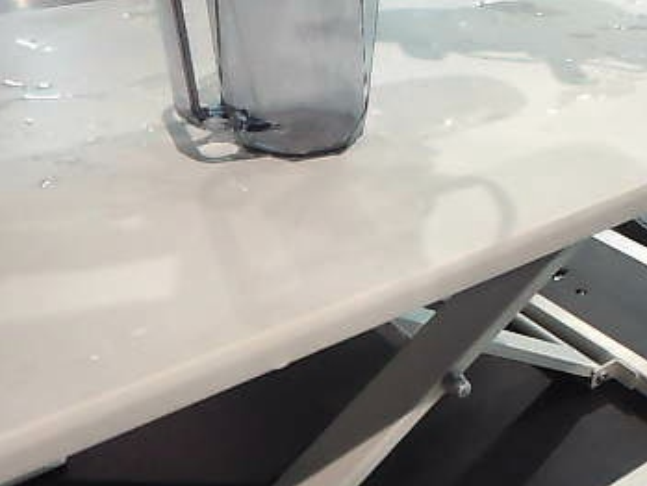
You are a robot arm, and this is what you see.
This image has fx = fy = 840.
How far are point x=473, y=106 and point x=266, y=75 from each other?
(A) 129 mm (B) 66 mm
(A) 129 mm
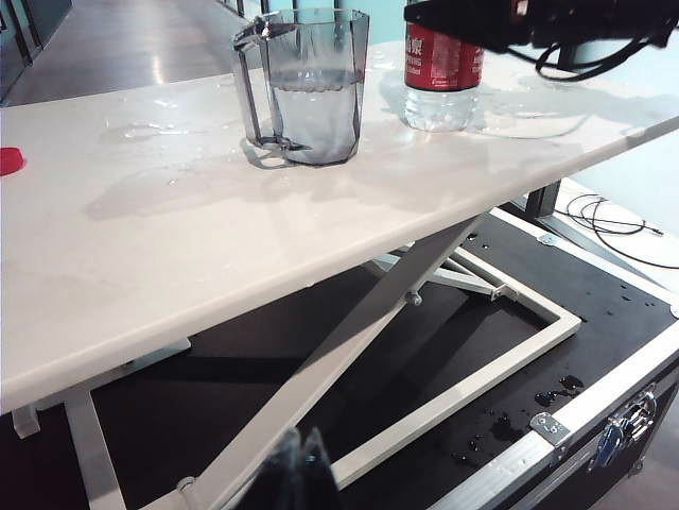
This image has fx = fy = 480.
How far are point x=465, y=151 and point x=371, y=321 from each other?
(A) 1342 mm (B) 696 mm (C) 361 mm (D) 187 mm
(D) 187 mm
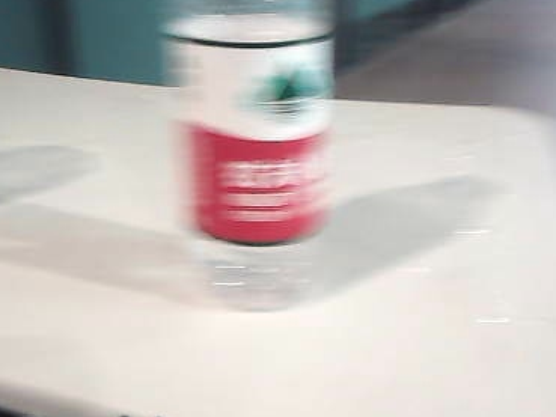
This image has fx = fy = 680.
How far are point x=249, y=271 and point x=202, y=50 from each other?
(A) 72 mm (B) 49 mm (C) 34 mm (D) 105 mm
(D) 105 mm
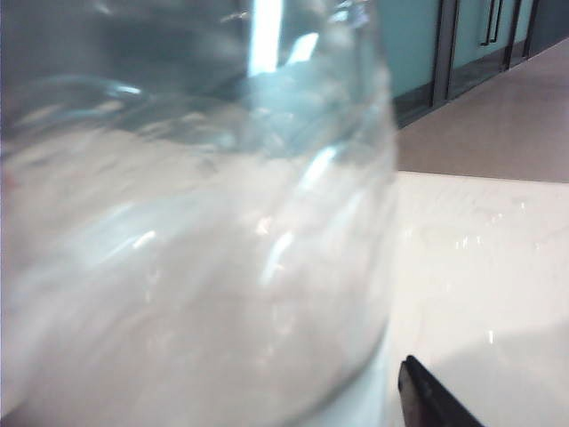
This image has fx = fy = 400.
How far are point x=407, y=95 and point x=419, y=37 from each other?
(A) 1279 mm (B) 757 mm (C) 448 mm (D) 265 mm
(C) 448 mm
